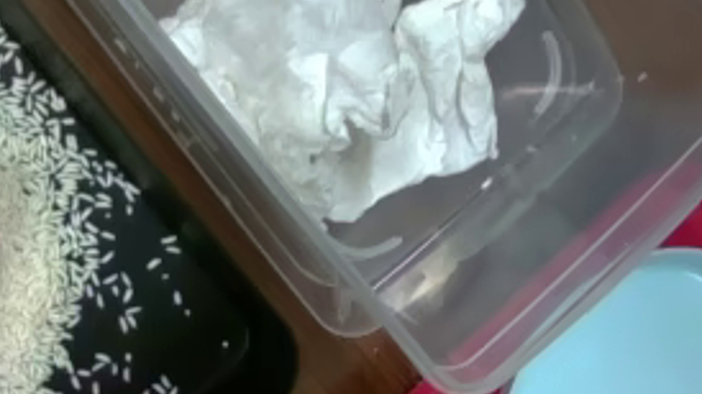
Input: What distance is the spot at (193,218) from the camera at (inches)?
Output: About 13.6 inches.
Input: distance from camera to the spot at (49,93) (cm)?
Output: I'd estimate 31.9 centimetres.
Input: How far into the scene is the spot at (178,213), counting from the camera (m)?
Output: 0.341 metres, roughly.
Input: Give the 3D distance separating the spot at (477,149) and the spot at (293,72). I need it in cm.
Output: ~11.3 centimetres
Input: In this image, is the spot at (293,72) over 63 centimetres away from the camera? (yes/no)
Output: No
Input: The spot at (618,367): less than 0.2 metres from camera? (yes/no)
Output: No
